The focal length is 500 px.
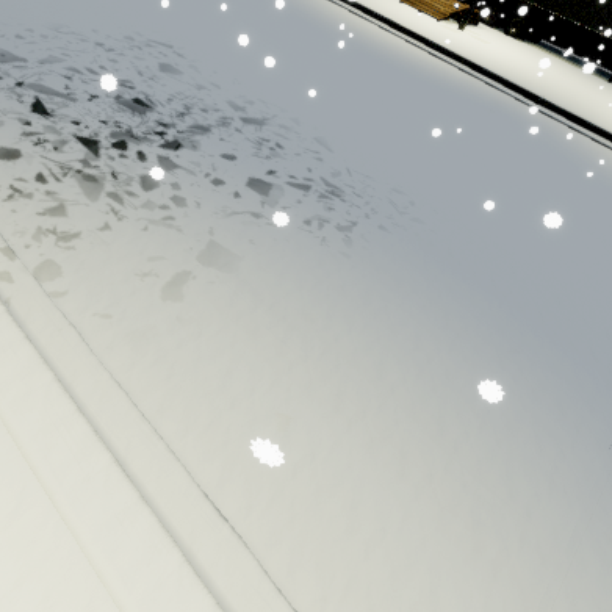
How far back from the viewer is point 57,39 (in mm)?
7187

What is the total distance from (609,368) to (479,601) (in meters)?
3.52

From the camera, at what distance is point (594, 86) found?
63.4 ft

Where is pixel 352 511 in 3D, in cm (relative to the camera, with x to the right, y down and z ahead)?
(29, 133, 337)

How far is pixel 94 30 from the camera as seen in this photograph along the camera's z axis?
26.1ft

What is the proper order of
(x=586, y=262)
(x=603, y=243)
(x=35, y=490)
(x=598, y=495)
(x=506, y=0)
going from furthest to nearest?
(x=506, y=0), (x=603, y=243), (x=586, y=262), (x=598, y=495), (x=35, y=490)

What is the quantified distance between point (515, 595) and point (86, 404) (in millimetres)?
2977

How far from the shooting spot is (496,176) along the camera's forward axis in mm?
9253

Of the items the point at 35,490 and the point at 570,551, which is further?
the point at 570,551

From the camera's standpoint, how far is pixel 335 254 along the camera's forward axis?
5528mm

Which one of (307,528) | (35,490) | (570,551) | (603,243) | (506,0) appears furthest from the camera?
(506,0)

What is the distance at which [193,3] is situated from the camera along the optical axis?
36.7 feet

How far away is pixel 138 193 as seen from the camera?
5064 mm

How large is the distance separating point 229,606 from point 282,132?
6.41 meters

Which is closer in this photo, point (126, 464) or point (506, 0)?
point (126, 464)

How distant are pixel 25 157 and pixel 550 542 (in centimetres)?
566

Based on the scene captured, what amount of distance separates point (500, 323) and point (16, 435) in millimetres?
4810

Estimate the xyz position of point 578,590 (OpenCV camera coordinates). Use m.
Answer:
(1.77, 1.88, 3.59)

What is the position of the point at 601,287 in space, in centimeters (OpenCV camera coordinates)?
(396, -27, 727)

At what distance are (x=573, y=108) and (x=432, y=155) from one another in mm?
8463

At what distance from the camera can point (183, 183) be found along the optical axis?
5491 millimetres

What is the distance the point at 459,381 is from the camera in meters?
4.71

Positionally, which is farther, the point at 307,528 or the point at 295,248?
the point at 295,248
